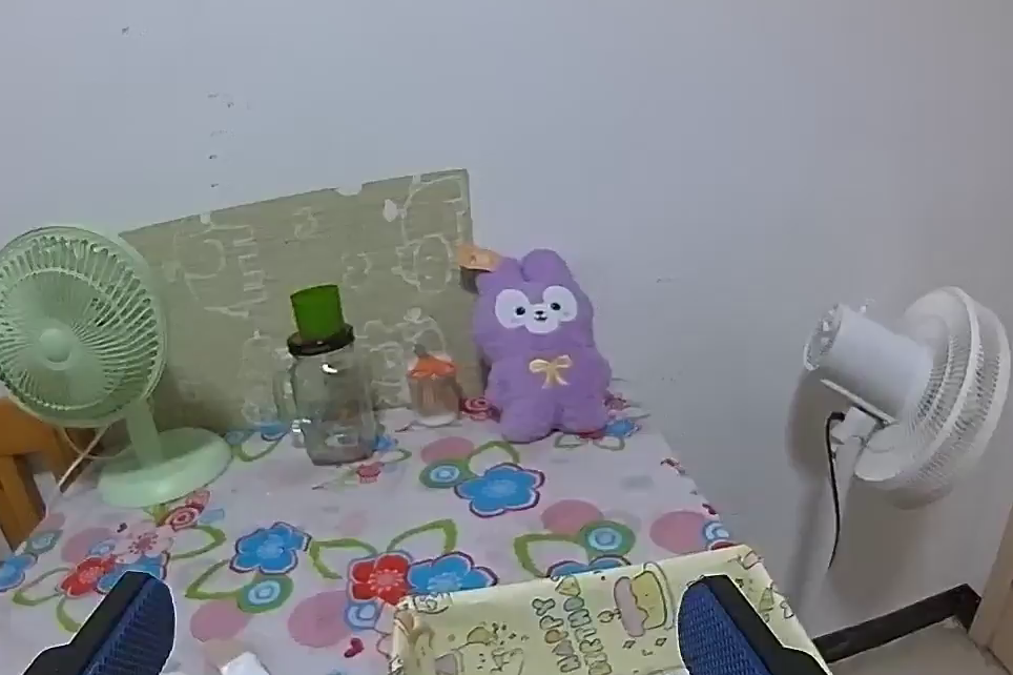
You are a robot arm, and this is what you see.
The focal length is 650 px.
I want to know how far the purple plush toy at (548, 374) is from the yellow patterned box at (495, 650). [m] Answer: 0.38 m
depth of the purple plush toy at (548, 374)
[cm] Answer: 66 cm
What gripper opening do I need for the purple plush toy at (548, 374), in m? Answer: 0.12 m
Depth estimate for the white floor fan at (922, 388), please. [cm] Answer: 60 cm
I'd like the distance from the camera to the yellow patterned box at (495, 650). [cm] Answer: 33 cm
